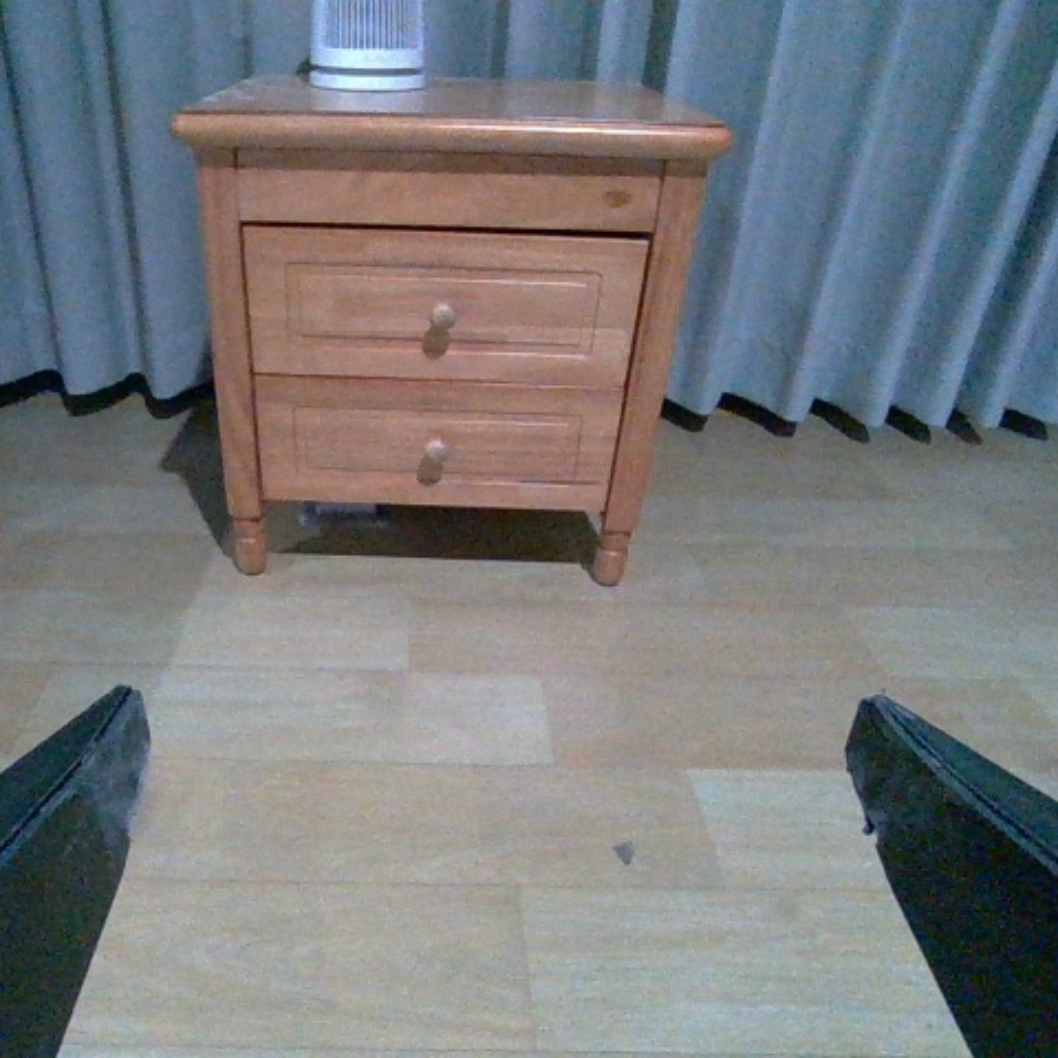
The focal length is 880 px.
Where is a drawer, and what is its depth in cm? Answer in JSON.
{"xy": [360, 303], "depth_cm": 81.5}
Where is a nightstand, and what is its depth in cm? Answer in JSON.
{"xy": [448, 263], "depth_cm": 79.5}
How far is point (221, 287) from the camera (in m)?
0.801
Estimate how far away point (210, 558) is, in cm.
103.9
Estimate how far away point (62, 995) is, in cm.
8.4
